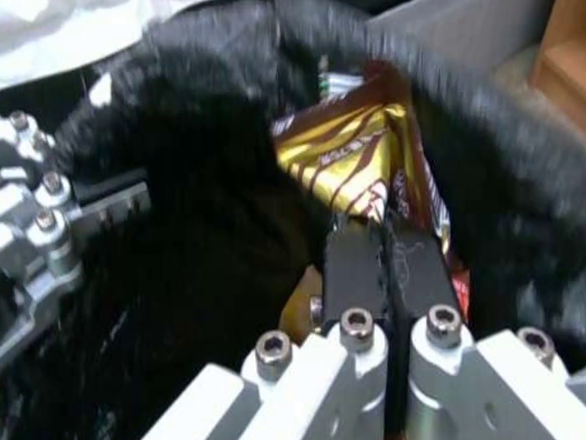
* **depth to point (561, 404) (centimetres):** 6.3
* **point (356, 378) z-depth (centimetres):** 8.7
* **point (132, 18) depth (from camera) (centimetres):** 46.4
